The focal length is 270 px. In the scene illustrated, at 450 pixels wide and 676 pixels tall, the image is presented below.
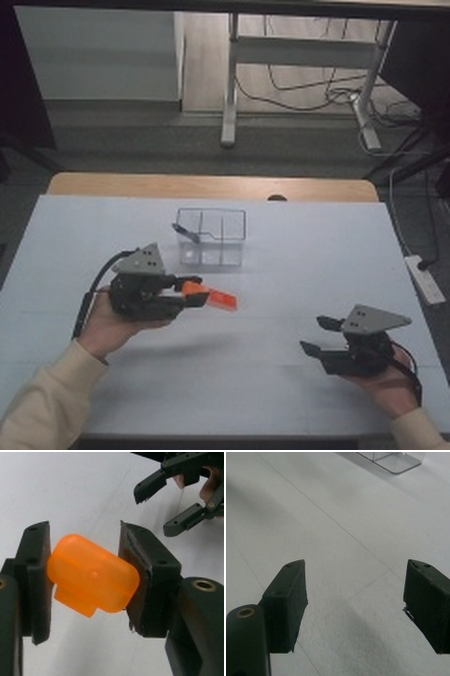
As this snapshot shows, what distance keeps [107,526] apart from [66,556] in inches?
10.40

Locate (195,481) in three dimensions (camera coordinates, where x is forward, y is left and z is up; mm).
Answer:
(341, -98, 99)

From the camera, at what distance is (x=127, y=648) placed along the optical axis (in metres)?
0.240

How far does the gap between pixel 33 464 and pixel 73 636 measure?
0.286 meters

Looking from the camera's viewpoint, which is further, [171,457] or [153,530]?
[153,530]

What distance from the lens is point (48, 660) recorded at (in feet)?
0.693

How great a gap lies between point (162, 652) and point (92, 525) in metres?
0.172

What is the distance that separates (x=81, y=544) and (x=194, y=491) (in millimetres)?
413

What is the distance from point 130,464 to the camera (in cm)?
46.9

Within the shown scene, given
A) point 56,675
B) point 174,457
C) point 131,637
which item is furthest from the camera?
point 174,457

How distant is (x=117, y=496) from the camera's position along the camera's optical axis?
0.395m

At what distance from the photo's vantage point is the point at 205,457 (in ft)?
0.985

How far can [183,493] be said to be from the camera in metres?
0.444

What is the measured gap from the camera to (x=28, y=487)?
14.02 inches

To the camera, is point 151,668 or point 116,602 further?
point 151,668

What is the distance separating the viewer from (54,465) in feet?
1.341

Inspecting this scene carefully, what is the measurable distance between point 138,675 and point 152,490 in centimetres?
19.5

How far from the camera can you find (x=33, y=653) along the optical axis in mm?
211

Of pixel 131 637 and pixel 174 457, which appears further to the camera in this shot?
pixel 174 457

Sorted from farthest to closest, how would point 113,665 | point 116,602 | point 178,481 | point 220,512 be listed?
point 178,481, point 220,512, point 113,665, point 116,602

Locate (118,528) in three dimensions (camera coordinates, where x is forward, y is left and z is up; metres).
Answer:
(0.349, -0.007, 0.046)

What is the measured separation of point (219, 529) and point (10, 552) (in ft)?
0.966

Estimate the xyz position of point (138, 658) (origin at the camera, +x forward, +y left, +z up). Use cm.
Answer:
(23.8, -2.2, -8.3)
